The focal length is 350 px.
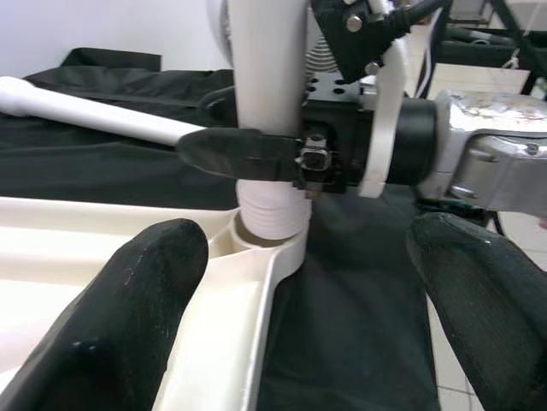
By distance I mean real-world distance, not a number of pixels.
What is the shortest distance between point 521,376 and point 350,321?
141 mm

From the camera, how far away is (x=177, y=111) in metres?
0.433

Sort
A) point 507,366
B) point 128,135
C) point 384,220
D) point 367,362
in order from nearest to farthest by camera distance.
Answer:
point 507,366 < point 367,362 < point 384,220 < point 128,135

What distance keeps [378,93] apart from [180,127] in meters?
0.247

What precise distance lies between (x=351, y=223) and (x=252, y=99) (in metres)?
0.125

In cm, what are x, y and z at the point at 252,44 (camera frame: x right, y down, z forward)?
(-1.1, -7.5, 16.3)

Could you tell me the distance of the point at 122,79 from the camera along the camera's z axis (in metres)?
0.507

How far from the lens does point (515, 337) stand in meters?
0.062

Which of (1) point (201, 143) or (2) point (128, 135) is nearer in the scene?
(1) point (201, 143)

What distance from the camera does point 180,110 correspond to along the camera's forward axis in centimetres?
43.6

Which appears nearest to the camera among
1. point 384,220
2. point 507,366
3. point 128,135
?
point 507,366

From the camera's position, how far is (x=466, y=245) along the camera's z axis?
7.7 centimetres

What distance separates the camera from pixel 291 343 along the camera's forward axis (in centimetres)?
18.8

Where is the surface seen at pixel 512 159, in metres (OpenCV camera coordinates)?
(0.109, -0.021, 0.160)

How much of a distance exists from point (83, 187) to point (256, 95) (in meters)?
0.200

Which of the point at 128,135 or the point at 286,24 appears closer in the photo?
the point at 286,24

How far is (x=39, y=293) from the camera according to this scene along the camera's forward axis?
205 mm

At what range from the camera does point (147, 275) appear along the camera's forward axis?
0.069 m

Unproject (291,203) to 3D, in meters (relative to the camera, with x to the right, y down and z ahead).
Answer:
(0.009, 0.000, 0.208)

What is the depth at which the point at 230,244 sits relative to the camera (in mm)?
239

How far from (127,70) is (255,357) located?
0.504m

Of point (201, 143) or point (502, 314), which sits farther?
point (201, 143)

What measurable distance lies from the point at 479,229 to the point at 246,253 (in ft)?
0.472
